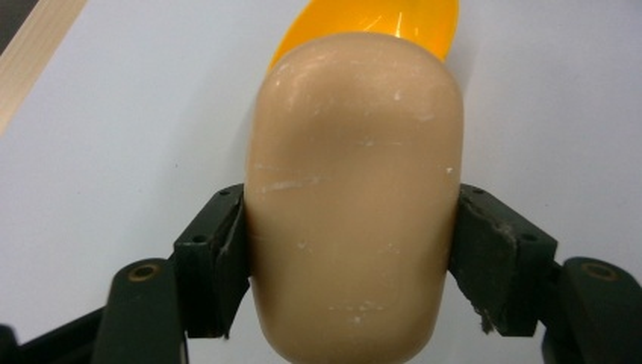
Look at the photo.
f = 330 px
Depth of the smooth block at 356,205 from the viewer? 7.9 centimeters.
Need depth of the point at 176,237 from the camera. 20.9 centimeters.
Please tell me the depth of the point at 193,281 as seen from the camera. 6.9 centimeters.
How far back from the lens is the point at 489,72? 20.6 centimeters.
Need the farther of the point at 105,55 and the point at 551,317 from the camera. The point at 105,55.
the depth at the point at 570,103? 19.1 centimeters.
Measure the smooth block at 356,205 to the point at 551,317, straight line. 4.6 centimeters.
